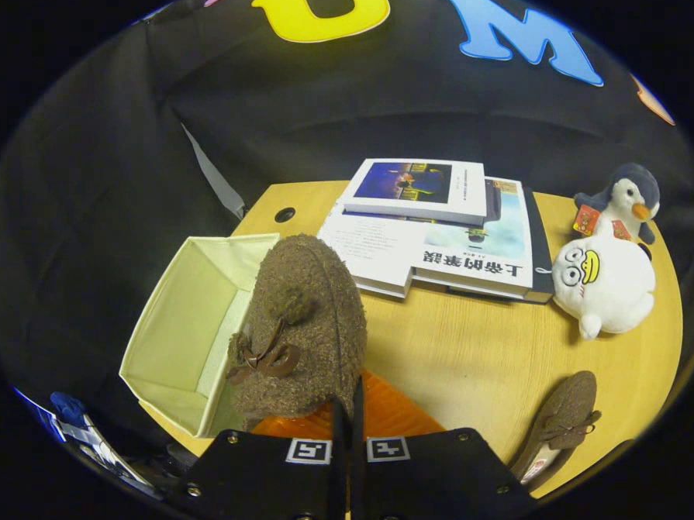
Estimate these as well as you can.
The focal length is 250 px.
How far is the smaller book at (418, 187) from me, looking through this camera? around 38.8 cm
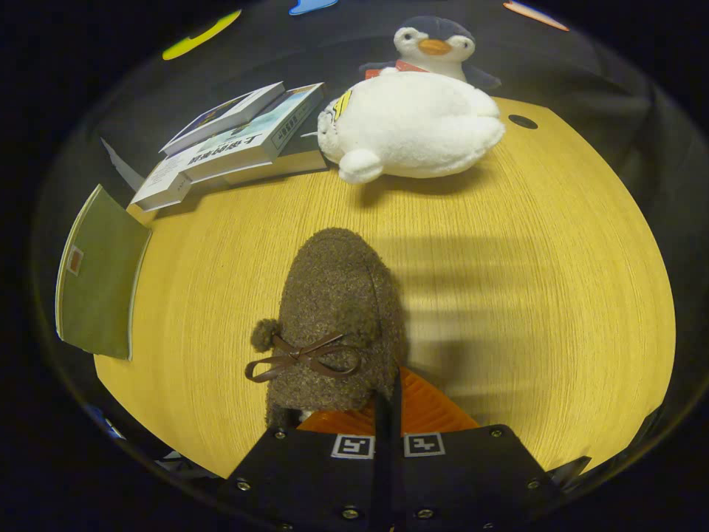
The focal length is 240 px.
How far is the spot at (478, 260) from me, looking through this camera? around 19.7 cm
